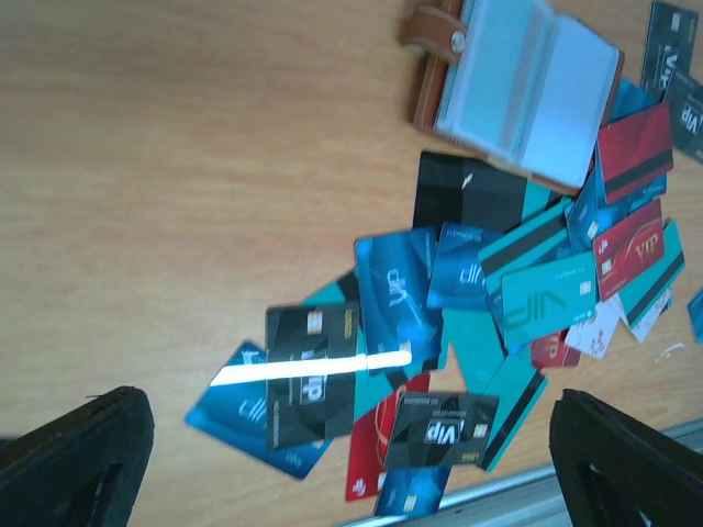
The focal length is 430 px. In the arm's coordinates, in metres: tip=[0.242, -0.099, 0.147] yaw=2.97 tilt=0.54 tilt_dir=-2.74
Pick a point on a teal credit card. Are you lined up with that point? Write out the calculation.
Teal credit card: at (550, 296)
Going straight down, the gripper lands at: (231, 284)
Error right in the image: about 0.219 m
Error up in the image: about -0.027 m
Image right, in the arm's axes = (cos(yaw), sin(yaw)) = (cos(2.97), sin(2.97)) = (-0.985, 0.171)
Image up, in the arm's axes = (-sin(yaw), cos(yaw)) = (-0.171, -0.985)
Move = error right * image right + error up * image up = 0.219 * (-0.985, 0.171) + (-0.027) * (-0.171, -0.985) = (-0.211, 0.064) m
New position = tip + move = (0.242, -0.099) + (-0.211, 0.064) = (0.031, -0.035) m
Length of the move = sqrt((-0.211)^2 + 0.064^2) = 0.220 m
Lined up (within 0.02 m)? 0.220 >= 0.02, so no
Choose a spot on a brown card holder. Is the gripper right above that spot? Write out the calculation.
Brown card holder: at (435, 30)
Going straight down, the gripper lands at: (231, 284)
Error right in the image: about 0.103 m
Error up in the image: about 0.128 m
Image right, in the arm's axes = (cos(yaw), sin(yaw)) = (cos(2.97), sin(2.97)) = (-0.985, 0.171)
Image up, in the arm's axes = (-sin(yaw), cos(yaw)) = (-0.171, -0.985)
Move = error right * image right + error up * image up = 0.103 * (-0.985, 0.171) + 0.128 * (-0.171, -0.985) = (-0.123, -0.108) m
New position = tip + move = (0.242, -0.099) + (-0.123, -0.108) = (0.119, -0.207) m
Length of the move = sqrt((-0.123)^2 + (-0.108)^2) = 0.164 m
Lined up (within 0.02 m)? 0.164 >= 0.02, so no
